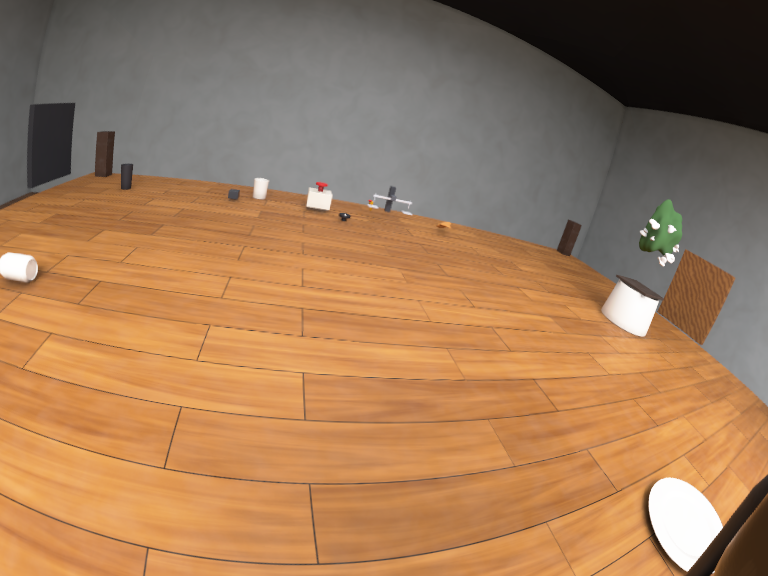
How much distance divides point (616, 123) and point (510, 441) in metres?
6.342

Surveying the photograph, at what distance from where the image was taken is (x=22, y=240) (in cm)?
67.7

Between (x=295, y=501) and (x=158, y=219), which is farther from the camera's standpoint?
(x=158, y=219)

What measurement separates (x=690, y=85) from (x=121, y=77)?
7.090 metres

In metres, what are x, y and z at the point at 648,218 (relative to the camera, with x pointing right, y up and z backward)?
(4.097, 1.077, -4.108)

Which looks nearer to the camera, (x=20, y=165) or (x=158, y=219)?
(x=158, y=219)

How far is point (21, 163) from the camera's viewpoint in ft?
8.613

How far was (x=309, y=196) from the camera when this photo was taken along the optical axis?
164.5cm

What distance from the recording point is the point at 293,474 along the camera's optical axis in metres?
0.412

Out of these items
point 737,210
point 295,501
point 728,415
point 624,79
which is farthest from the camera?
point 624,79

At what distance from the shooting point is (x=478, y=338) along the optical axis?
0.900 metres

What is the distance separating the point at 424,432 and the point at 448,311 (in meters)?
0.509

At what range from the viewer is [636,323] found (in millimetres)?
1234

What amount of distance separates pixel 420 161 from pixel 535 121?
1.926 meters

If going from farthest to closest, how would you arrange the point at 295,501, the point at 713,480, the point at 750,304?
the point at 750,304
the point at 713,480
the point at 295,501

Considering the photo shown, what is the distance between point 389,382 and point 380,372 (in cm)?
3.2

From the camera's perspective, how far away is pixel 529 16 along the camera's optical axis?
289.2cm

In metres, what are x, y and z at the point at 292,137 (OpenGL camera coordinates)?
(-1.122, 1.845, -3.809)

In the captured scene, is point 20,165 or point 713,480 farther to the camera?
point 20,165

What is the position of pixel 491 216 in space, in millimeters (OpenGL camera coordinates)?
(1610, 1071, -4868)

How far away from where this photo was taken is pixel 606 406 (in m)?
0.718

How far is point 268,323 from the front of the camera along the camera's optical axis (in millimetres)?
725

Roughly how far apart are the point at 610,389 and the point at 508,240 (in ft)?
5.446
